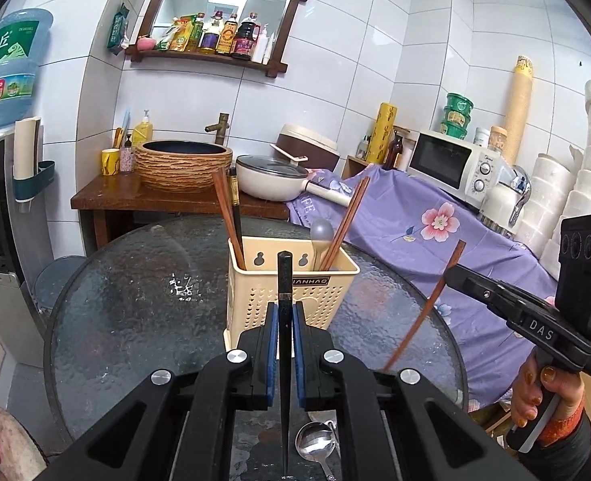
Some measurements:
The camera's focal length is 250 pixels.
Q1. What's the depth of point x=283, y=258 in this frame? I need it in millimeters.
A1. 117mm

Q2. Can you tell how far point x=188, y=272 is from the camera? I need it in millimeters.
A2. 439mm

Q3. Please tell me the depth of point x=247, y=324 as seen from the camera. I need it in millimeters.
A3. 264mm

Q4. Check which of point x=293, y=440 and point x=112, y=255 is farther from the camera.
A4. Point x=112, y=255

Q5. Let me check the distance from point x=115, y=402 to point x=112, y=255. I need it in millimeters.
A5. 324mm

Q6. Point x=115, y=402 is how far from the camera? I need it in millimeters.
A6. 180mm

